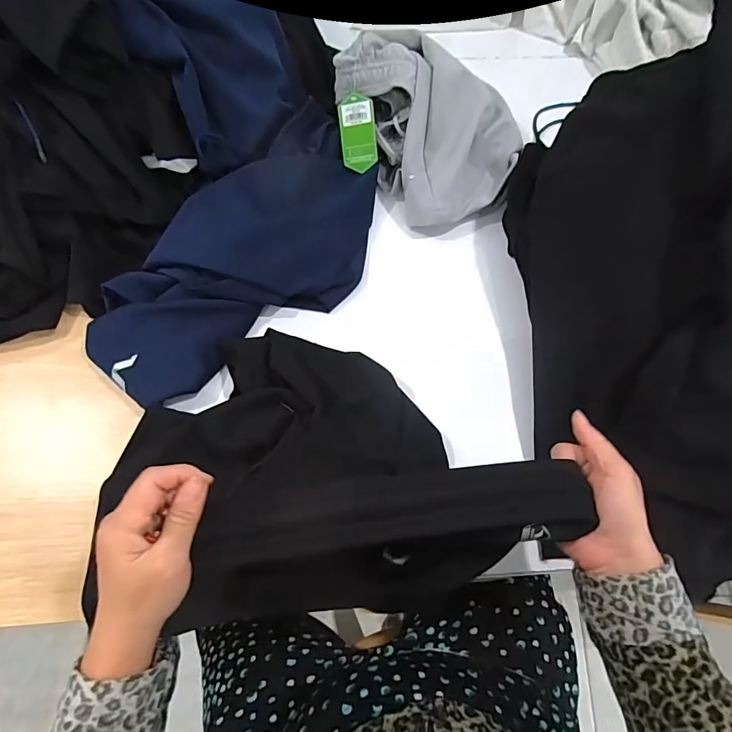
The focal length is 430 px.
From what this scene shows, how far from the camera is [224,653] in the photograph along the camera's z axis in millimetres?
504

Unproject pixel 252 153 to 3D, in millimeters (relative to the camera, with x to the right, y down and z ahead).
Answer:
(-153, -286, 581)

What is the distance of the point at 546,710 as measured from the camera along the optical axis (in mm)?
410

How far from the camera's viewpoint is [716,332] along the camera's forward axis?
1.176ft

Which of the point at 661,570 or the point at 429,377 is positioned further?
the point at 429,377

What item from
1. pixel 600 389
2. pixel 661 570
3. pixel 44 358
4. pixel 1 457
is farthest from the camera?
pixel 44 358

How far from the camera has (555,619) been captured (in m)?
0.478

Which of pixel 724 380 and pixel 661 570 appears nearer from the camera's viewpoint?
pixel 661 570

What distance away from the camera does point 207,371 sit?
0.505 meters

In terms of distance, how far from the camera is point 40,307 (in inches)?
20.74

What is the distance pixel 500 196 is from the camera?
594 mm

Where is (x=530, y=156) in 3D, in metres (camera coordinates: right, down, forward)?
(0.208, -0.265, 0.547)

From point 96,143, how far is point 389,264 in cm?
38.0

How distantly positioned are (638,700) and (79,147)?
0.746m

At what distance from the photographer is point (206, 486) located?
0.302 m

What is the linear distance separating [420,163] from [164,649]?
592 mm

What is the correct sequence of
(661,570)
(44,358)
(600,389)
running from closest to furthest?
(661,570)
(600,389)
(44,358)

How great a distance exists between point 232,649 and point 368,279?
18.83 inches

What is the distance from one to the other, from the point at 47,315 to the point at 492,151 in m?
0.622

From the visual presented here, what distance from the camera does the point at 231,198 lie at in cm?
52.1

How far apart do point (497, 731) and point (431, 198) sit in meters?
0.567

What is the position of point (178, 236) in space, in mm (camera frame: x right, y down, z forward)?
(-224, -155, 516)

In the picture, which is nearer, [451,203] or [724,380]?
[724,380]
